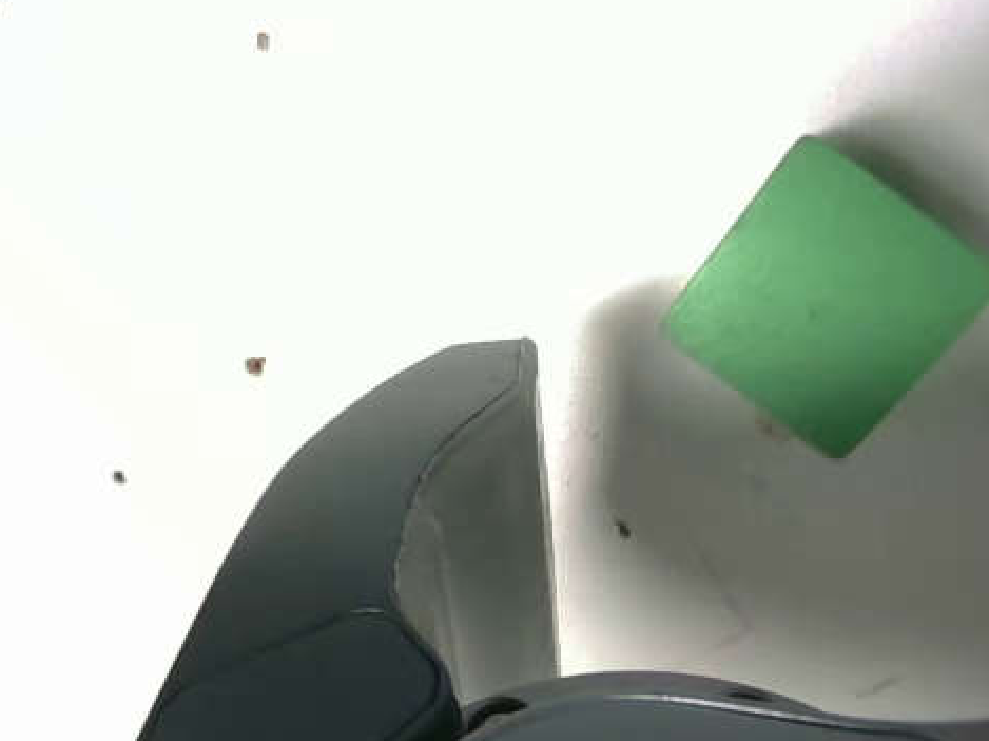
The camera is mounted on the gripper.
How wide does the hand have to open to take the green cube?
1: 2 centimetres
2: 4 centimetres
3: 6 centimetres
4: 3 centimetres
2
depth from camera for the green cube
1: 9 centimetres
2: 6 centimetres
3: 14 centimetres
3
